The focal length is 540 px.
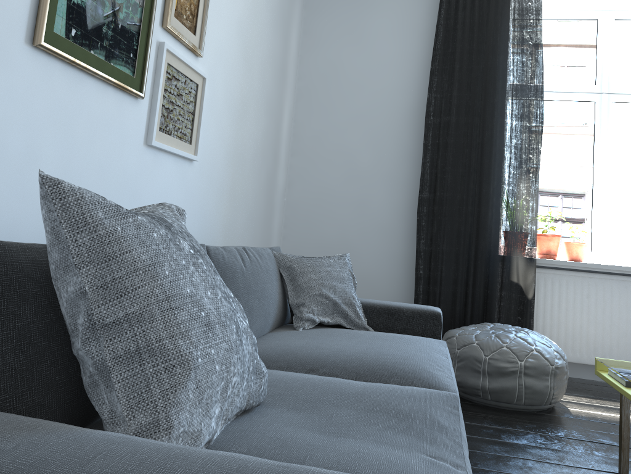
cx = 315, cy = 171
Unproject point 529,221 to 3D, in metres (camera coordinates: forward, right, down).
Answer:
(3.58, 1.41, 0.33)

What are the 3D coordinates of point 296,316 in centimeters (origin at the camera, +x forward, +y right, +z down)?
(236, -8, 62)

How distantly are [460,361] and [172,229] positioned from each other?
2.23 metres

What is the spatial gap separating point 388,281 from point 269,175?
3.72ft

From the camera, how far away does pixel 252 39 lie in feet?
10.3

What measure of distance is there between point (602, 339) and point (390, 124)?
79.5 inches

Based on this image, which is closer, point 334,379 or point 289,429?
point 289,429

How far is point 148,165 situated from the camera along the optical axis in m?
2.08

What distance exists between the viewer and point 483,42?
3.80 m

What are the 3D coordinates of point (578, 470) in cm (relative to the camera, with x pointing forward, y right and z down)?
(203, 98, 112)

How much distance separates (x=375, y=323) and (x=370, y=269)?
51.6 inches

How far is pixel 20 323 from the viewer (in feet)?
3.02

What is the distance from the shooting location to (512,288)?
357 cm

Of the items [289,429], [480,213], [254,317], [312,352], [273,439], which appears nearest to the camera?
[273,439]

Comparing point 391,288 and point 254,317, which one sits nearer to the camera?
point 254,317

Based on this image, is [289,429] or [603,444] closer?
[289,429]

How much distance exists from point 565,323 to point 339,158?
191 cm

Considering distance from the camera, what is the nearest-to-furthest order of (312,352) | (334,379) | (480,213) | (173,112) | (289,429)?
(289,429)
(334,379)
(312,352)
(173,112)
(480,213)

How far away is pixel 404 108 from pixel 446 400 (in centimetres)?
276

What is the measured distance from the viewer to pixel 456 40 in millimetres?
3831

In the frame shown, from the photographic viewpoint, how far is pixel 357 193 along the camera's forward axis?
13.1 ft

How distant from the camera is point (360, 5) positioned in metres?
4.18

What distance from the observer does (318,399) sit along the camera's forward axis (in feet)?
4.37
